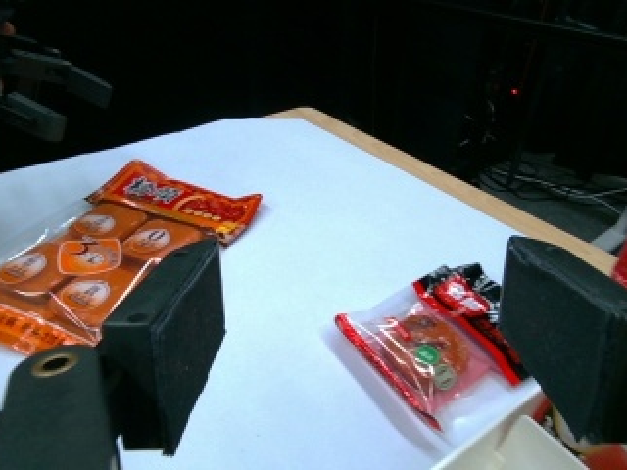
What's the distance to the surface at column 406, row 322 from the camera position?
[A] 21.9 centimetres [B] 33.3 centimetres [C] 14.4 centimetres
B
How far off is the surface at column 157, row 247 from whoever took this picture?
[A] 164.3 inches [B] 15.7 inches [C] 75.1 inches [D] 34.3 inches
B
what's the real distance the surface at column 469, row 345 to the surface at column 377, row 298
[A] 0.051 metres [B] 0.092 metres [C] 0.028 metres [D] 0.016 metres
B
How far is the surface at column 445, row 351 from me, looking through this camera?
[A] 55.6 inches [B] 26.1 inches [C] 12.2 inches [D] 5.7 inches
C
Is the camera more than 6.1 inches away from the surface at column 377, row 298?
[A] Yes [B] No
A
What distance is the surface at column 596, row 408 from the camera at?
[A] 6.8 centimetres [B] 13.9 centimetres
A
